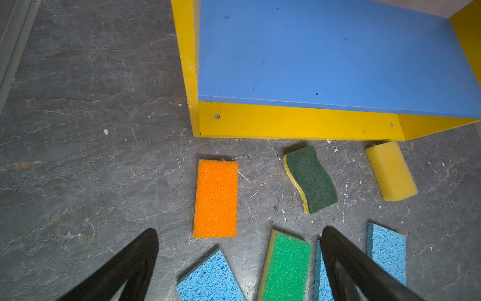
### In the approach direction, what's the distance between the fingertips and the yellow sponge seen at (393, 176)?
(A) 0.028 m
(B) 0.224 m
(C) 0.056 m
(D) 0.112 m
(B) 0.224 m

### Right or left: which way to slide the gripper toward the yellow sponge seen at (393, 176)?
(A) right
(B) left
(A) right

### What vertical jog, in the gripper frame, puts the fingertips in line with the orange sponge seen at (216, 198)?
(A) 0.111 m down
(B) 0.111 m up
(A) 0.111 m down

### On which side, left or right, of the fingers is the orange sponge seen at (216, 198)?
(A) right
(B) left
(B) left

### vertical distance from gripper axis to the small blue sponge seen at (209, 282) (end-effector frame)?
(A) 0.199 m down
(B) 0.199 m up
(A) 0.199 m down

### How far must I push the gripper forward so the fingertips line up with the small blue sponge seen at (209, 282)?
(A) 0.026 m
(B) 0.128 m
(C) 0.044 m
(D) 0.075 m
(D) 0.075 m

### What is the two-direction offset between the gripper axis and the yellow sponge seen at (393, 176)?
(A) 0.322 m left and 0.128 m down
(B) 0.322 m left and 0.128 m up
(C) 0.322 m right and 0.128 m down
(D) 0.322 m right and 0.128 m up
(C) 0.322 m right and 0.128 m down

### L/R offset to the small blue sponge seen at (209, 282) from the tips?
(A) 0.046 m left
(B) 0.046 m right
(A) 0.046 m left

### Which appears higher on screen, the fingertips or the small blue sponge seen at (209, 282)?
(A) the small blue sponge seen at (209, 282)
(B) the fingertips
(B) the fingertips

